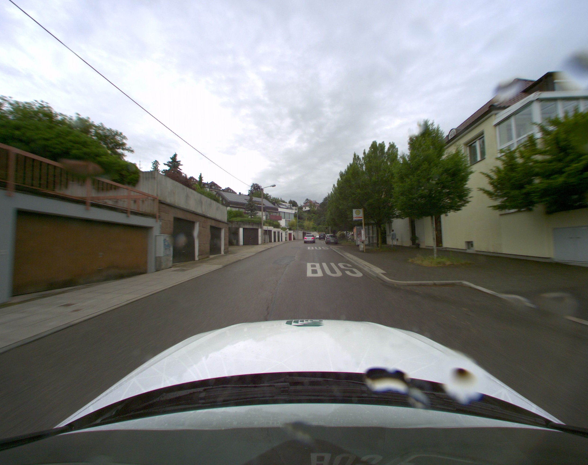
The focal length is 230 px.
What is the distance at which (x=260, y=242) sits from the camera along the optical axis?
32.5m

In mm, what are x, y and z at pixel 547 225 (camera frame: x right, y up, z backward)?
(9763, 272, -8414)

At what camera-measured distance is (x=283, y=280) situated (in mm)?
7446

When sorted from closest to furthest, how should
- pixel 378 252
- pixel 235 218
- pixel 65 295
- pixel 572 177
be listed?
pixel 65 295
pixel 572 177
pixel 378 252
pixel 235 218

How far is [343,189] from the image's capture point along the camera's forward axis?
18.3 meters

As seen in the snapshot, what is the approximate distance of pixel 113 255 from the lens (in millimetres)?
8261

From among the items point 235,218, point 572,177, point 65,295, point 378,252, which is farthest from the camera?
point 235,218

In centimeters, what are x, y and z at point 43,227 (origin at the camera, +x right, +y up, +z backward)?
(-659, 12, -618)

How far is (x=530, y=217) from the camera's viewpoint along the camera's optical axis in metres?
9.04

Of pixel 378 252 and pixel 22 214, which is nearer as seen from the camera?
pixel 22 214

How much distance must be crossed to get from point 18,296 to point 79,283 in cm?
152

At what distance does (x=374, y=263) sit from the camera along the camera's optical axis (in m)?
10.4

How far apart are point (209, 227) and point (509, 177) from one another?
15.5 m

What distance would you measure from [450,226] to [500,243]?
3.87 m

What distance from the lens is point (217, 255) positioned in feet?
53.1

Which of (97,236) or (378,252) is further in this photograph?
(378,252)

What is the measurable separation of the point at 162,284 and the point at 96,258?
101 inches

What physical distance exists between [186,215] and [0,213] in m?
7.58

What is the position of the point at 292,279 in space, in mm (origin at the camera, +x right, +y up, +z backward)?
(-42, -1564, -7550)

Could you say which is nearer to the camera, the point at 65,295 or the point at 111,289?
the point at 65,295

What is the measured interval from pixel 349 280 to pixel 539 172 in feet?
23.0

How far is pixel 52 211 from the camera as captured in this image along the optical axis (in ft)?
20.3

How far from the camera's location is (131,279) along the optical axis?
772 cm
